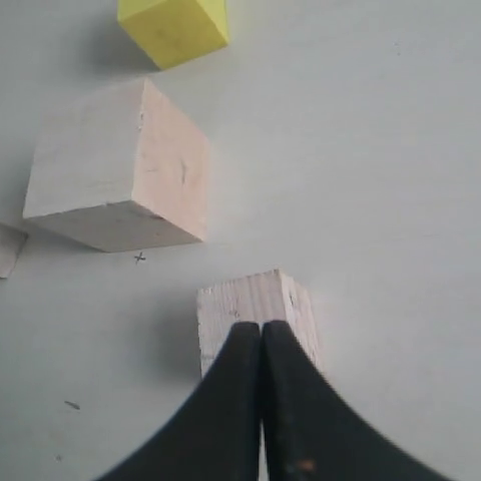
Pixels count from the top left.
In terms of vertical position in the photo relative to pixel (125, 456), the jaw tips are further up.
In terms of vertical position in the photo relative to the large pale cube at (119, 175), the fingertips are further down.
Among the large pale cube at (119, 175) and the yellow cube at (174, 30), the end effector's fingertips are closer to the large pale cube.
